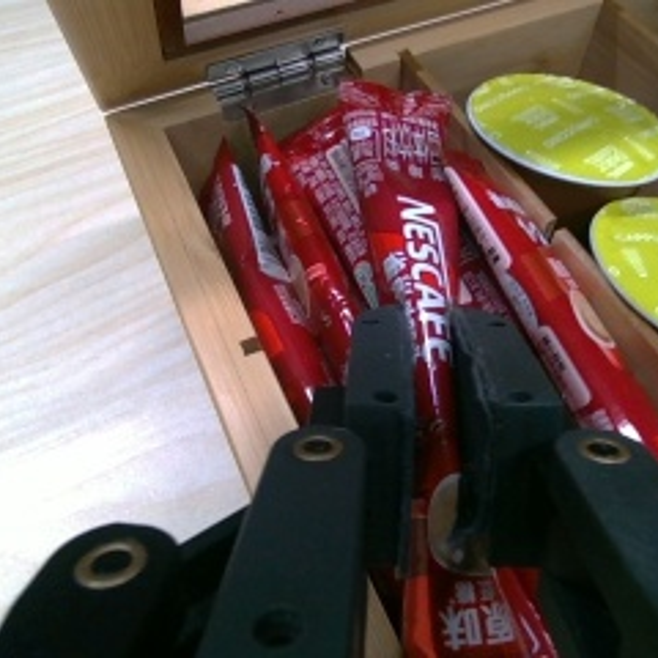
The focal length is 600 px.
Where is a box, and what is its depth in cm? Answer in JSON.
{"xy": [423, 45], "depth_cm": 16.3}
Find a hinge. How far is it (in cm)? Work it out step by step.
Pixel: (278, 75)
Edges: (215, 91), (345, 56)
Size in pixels = √((345 − 215)² + (91 − 56)²) = 135 px
Real size ≈ 3.6 cm
Depth = focal length × real size ÷ size in pixels = 600 × 3.6 ÷ 135 = 16.0 cm
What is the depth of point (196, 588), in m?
0.063
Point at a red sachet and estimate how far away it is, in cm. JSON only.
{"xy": [324, 289], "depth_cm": 11.3}
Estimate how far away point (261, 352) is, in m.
0.113
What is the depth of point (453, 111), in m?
0.148
